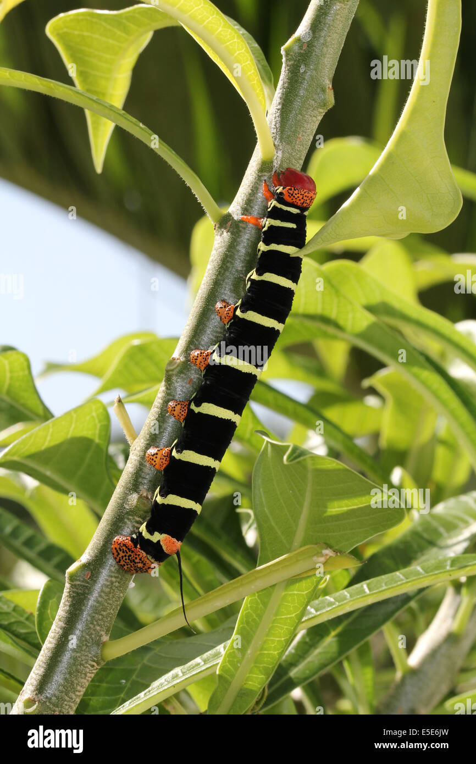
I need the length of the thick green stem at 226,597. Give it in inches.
Along its longest axis, the thick green stem at 226,597 measures 2.8 in.
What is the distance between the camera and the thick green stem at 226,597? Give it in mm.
The camera is separated from the thick green stem at 226,597 by 254 mm.
